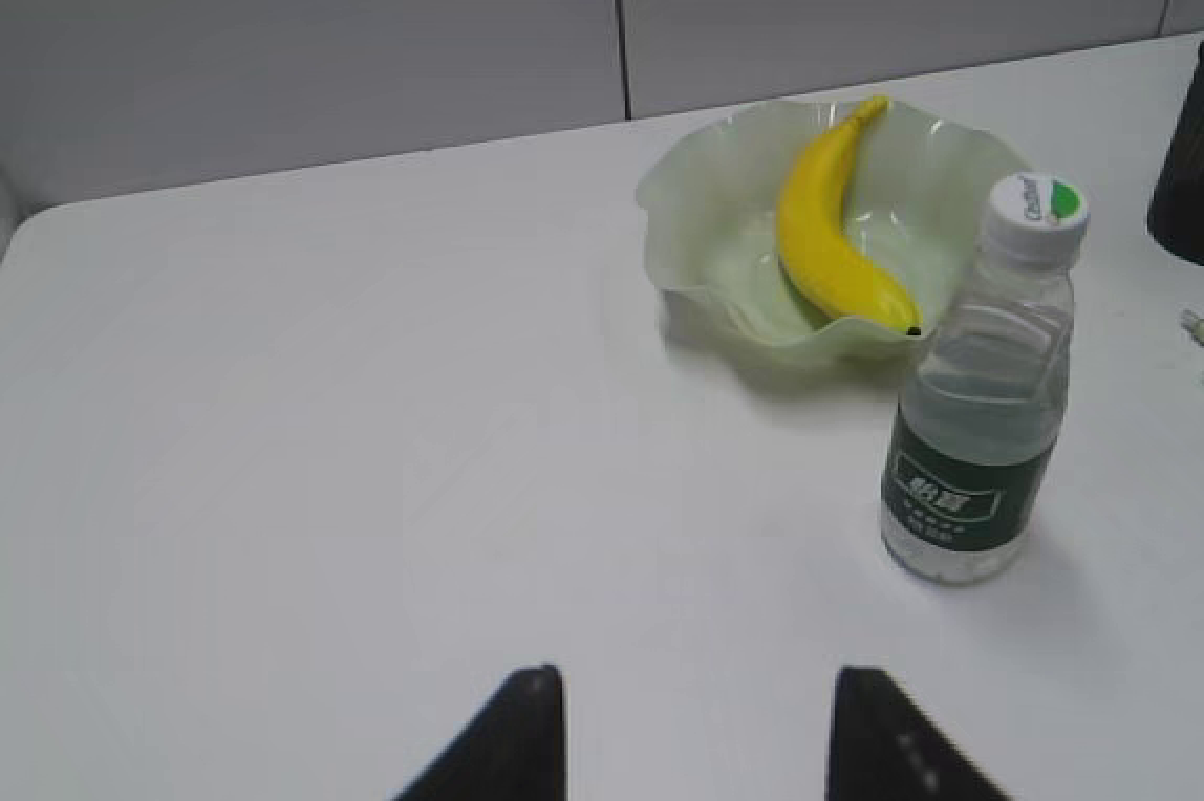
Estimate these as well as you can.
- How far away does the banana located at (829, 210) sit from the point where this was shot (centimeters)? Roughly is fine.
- 55 centimeters
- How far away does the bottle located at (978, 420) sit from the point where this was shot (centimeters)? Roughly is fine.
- 34 centimeters
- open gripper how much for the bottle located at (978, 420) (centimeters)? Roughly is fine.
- 5 centimeters
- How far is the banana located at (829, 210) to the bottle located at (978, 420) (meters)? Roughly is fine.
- 0.25 meters
